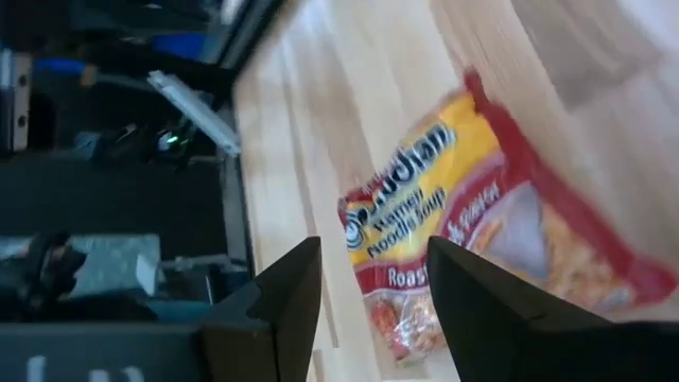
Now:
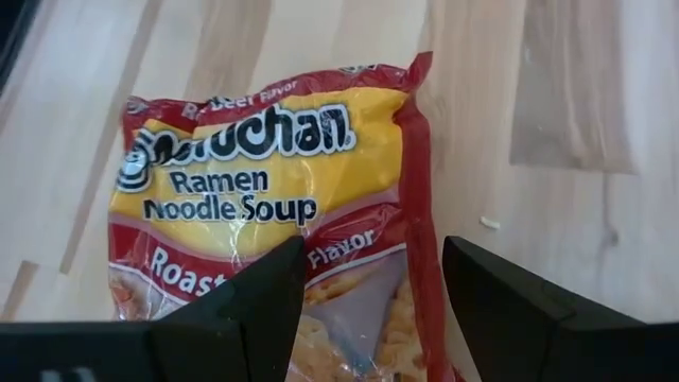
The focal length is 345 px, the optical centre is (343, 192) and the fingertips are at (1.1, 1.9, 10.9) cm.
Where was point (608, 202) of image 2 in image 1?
[667, 87]
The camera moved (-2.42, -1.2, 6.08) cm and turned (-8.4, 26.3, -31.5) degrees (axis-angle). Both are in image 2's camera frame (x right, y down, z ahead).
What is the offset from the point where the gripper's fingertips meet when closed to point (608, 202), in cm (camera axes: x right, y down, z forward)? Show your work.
Same point in image 1: (667, 87)
Lens distortion: small
Corrected for the turn = (667, 87) rotated by (8.4, -26.3, 31.5) degrees = (472, 174)
Parallax in x = 472 - 608 = -136 px
Pixels from centre = 472 - 343 = 129 px
Depth = (focal length * move right - pixels from centre * move ahead) / parallax = (345 * (-2.42) - 129 * 6.08) / (-136) = (-834.9 - 784.32) / (-136) = -1619.22 / (-136) = 11.9 cm
Right of the camera ≈ 9.3 cm
Down from the camera ≈ 0.3 cm
Offset = (right, down, depth) - fingertips = (9.3, 0.3, 11.9) - (1.1, 1.9, 10.9) = (8.2, -1.6, 1.0) cm
Would the fingertips close on that exact spot? no
